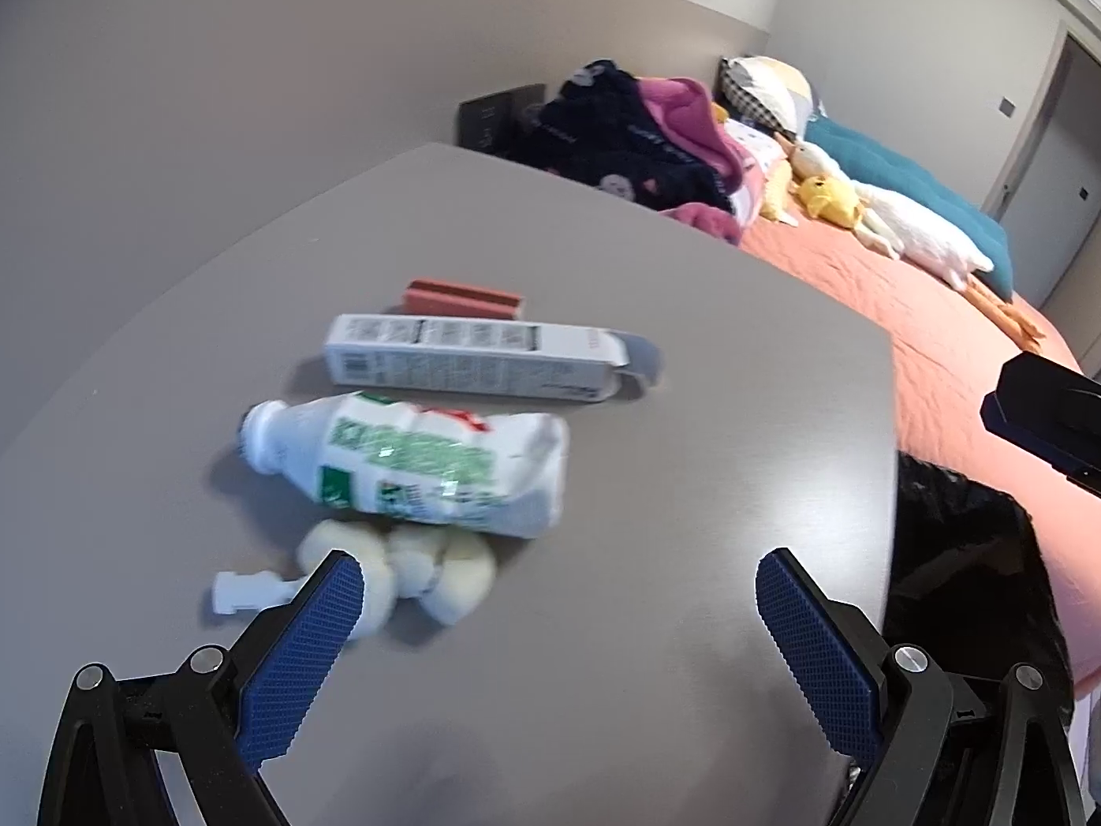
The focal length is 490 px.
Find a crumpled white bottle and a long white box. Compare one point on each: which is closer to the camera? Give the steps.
Crumpled white bottle: at (434, 462), depth ≈ 16.5 cm
Long white box: at (482, 360), depth ≈ 22.4 cm
Depths: 16.5 < 22.4
Answer: crumpled white bottle
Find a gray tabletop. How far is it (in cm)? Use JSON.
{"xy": [640, 719], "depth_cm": 15.7}
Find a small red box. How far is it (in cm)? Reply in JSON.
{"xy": [464, 298], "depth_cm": 25.4}
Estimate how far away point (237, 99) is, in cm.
22.2
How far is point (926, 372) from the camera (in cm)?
82.4
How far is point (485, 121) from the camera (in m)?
0.484
